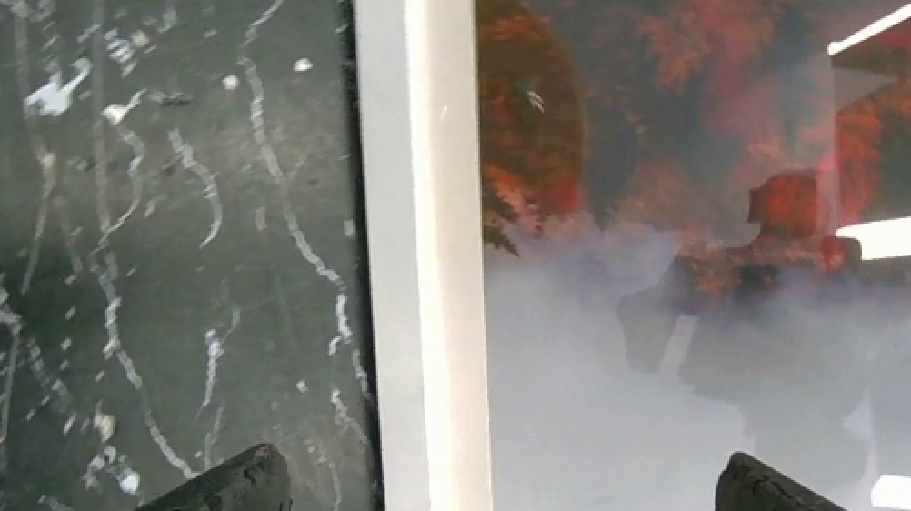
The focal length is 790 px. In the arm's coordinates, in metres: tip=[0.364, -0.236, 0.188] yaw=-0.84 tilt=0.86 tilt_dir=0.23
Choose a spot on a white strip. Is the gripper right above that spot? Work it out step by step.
White strip: at (877, 28)
Spot straight below the gripper: (286, 360)
Gap right in the image: about 0.175 m
Gap up in the image: about 0.116 m
Image right, in the arm's axes = (cos(yaw), sin(yaw)) = (cos(-0.84), sin(-0.84)) = (0.667, -0.745)
Image up, in the arm's axes = (-sin(yaw), cos(yaw)) = (0.745, 0.667)
Move = gap right * image right + gap up * image up = 0.175 * (0.667, -0.745) + 0.116 * (0.745, 0.667) = (0.203, -0.053) m
Goal = tip + move = (0.364, -0.236) + (0.203, -0.053) = (0.567, -0.289) m
Length of the move = sqrt(0.203^2 + (-0.053)^2) = 0.210 m
Lined up (within 0.02 m)? 0.210 >= 0.02, so no
